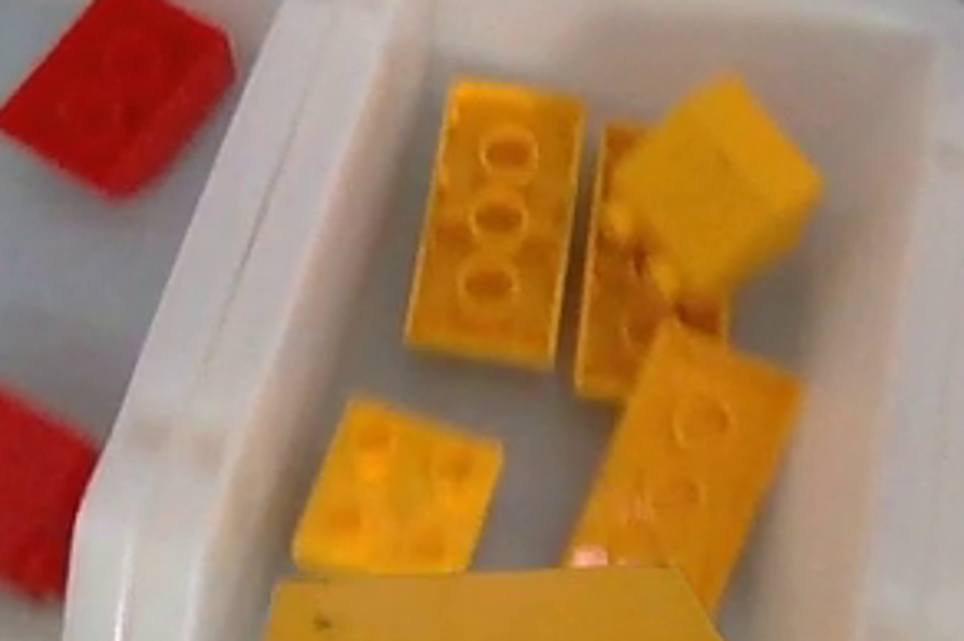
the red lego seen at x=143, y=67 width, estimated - 0.036 m.
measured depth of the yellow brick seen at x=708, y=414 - 0.264 m.
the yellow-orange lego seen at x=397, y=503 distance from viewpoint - 0.241 m.
